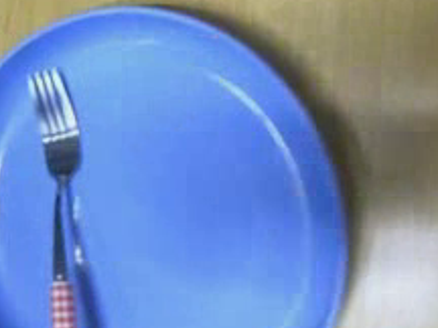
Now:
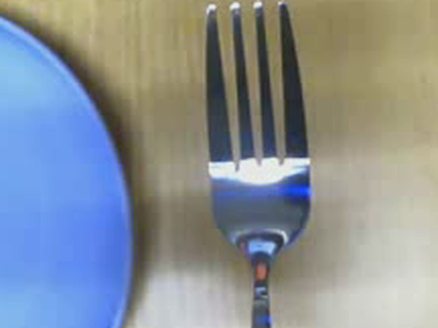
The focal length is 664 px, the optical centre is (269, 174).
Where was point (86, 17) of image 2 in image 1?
[325, 39]
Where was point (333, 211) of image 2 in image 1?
out of view
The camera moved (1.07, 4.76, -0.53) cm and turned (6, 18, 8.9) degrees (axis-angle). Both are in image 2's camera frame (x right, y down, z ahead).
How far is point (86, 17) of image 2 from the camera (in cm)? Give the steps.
Same point in image 1: (325, 39)
Lens distortion: too large to triangulate
Estimated depth ≈ 27.0 cm
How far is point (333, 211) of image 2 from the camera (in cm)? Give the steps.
Same point in image 1: out of view, so can't triangulate
Estimated depth ≈ 26.8 cm
